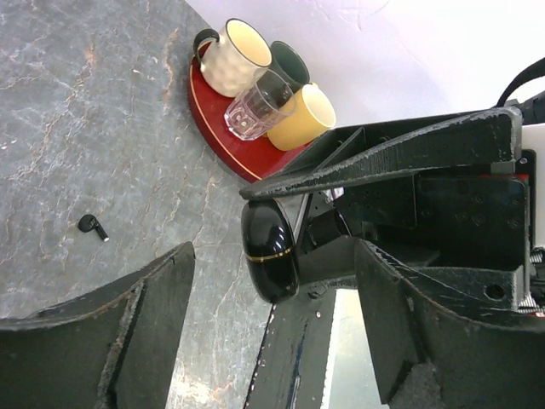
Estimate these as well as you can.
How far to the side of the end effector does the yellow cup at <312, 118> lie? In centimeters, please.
Roughly 5.8cm to the right for the yellow cup at <312, 118>.

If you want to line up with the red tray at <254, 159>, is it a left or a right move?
Hmm, left.

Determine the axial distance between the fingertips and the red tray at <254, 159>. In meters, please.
About 0.322m, forward only.

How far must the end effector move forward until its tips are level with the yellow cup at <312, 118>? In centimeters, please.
I'd say 35.9cm.

